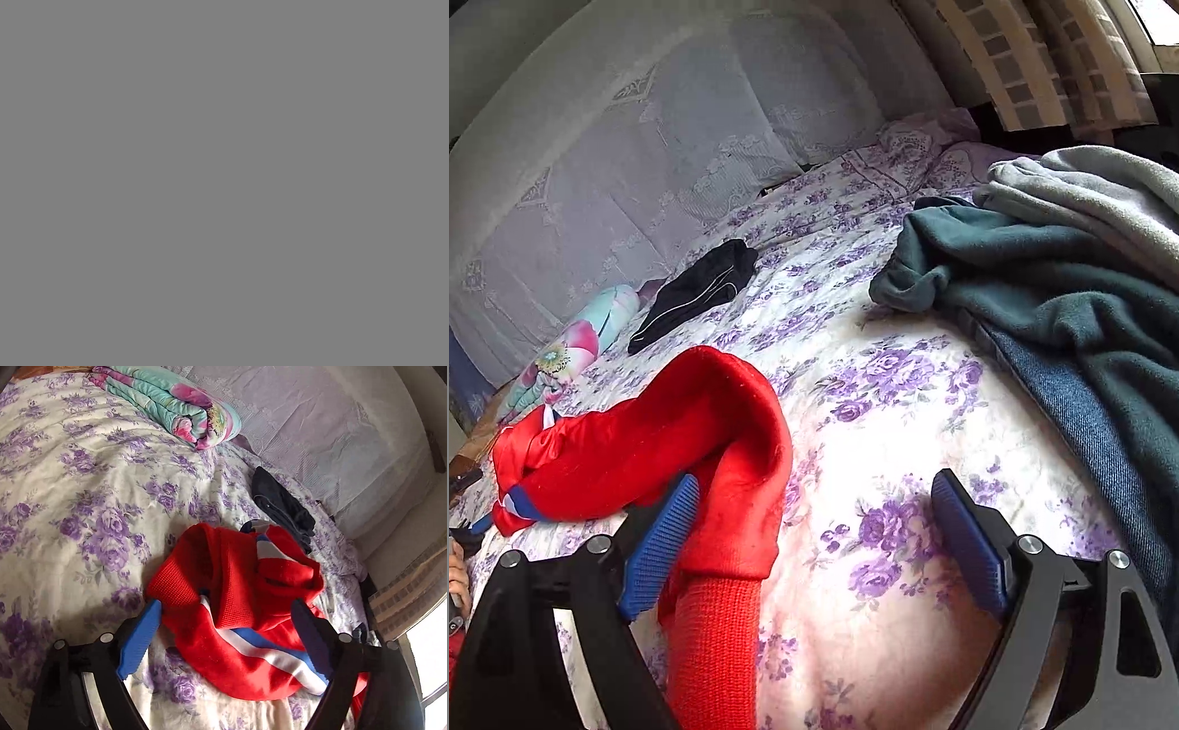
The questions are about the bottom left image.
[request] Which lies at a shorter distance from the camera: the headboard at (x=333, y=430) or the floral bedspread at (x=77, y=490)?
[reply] the floral bedspread
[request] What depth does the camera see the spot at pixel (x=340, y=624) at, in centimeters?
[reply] About 41.5 centimeters from the camera.
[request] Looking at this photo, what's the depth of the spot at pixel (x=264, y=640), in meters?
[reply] I'd say 0.122 meters.
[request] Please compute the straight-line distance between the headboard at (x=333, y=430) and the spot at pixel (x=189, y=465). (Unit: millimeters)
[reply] approx 725 millimeters
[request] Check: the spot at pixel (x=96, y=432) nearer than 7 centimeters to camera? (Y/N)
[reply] N
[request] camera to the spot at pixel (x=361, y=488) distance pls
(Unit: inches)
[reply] I'd estimate 26.1 inches.
